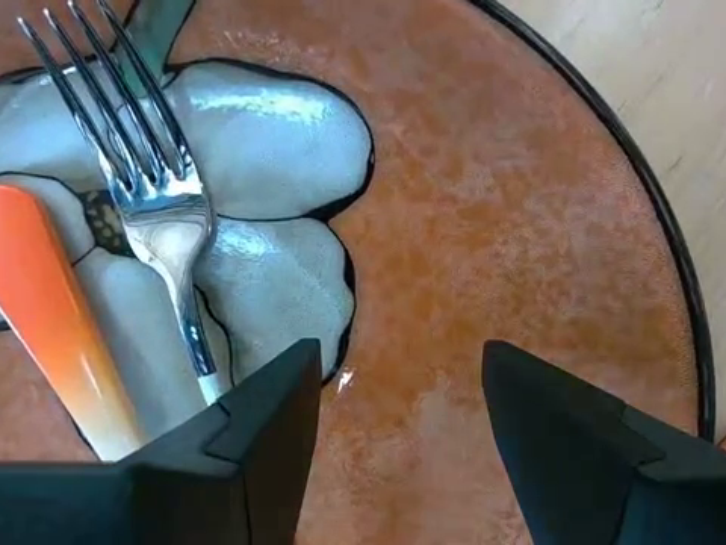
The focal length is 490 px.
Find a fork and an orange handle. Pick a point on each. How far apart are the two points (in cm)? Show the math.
Fork: at (139, 137), depth: about 11.5 cm
Orange handle: at (40, 309), depth: about 12.1 cm
Gap in the image plane: about 4.9 cm
Depth gap = 12.1 - 11.5 = 0.6 cm
Straight-line distance = sqrt(gap in the image plane^2 + depth gap^2) = sqrt(4.9^2 + 0.6^2) = 4.9 cm
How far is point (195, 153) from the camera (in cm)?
11.6
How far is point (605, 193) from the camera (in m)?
0.10
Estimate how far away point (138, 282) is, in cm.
12.2
